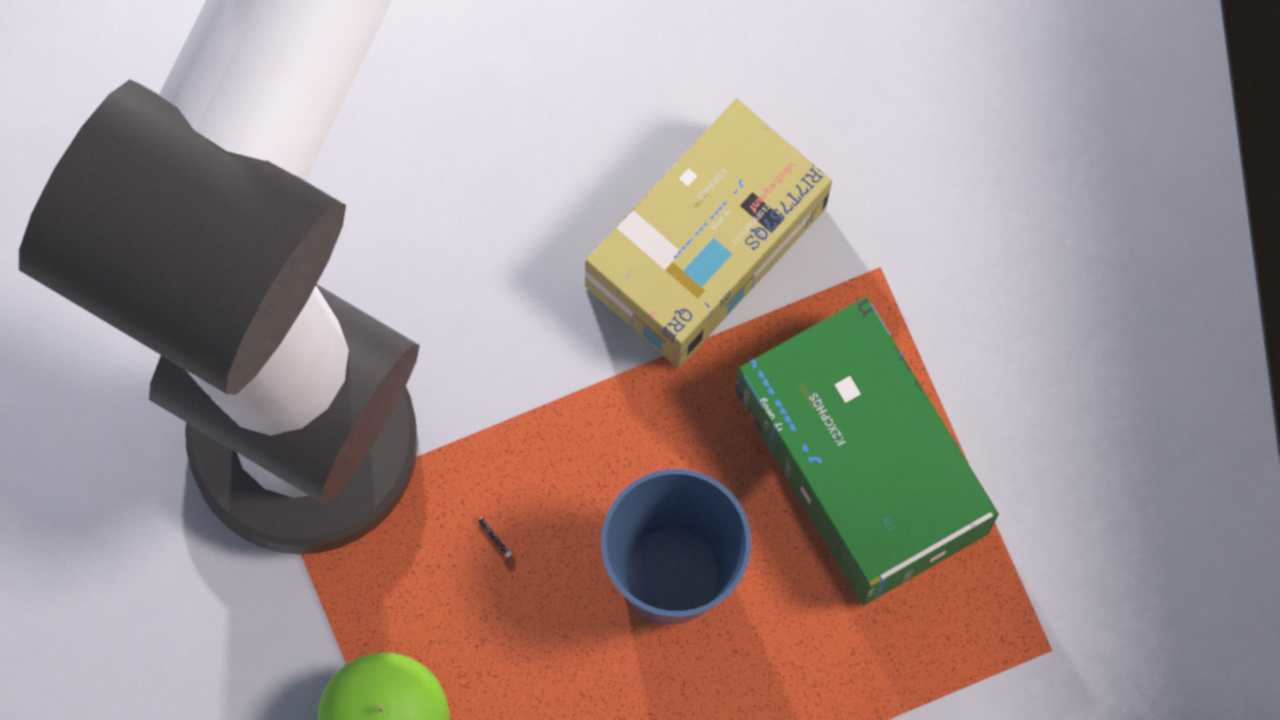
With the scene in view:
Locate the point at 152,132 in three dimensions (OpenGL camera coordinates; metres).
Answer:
(-0.223, 0.104, -2.065)

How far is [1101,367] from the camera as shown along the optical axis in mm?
2740

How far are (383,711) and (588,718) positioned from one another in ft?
0.457

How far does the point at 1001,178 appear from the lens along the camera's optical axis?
108.87 inches

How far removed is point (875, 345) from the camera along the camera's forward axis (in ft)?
8.765

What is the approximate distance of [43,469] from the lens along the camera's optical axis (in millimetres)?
2714

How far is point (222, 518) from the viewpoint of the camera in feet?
8.798

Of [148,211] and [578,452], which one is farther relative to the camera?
[578,452]

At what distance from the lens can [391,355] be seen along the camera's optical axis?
2.492m

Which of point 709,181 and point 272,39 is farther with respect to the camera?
point 709,181

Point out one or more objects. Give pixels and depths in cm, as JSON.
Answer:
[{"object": "box", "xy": [865, 450], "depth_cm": 265.7}]

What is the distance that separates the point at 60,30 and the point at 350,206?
0.695 ft

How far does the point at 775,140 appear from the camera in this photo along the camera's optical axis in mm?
2698

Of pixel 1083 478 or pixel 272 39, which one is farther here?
pixel 1083 478

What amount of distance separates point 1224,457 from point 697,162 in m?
0.367

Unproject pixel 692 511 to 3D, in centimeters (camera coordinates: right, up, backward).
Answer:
(3.1, -9.0, -267.1)

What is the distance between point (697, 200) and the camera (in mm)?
2689

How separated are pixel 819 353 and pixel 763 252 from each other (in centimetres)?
7.0
